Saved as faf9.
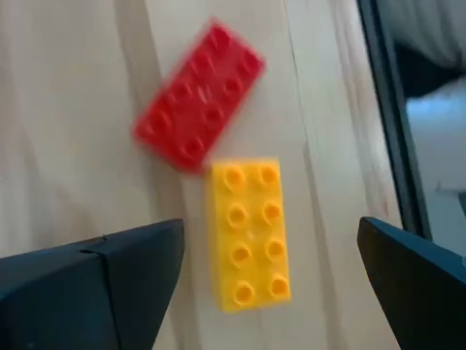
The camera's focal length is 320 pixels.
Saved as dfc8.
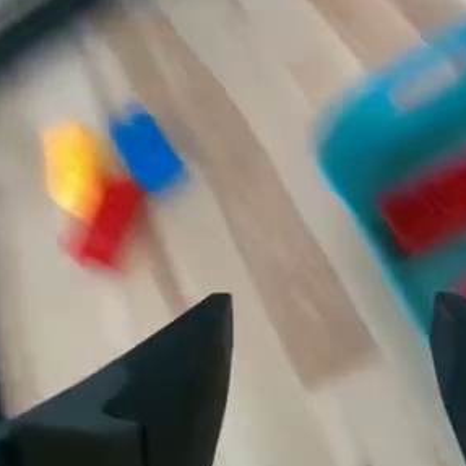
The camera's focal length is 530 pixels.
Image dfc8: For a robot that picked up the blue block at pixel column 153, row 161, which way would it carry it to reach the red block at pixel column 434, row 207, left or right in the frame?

Right

